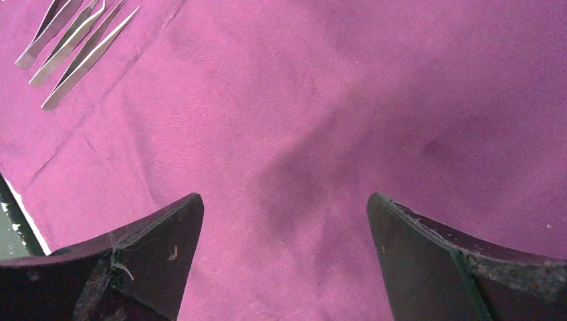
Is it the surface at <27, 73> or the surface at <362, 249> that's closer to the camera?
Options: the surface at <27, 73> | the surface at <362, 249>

the surface at <362, 249>

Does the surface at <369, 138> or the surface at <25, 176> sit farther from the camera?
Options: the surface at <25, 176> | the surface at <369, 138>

the surface at <25, 176>

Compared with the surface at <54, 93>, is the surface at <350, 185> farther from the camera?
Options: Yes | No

No

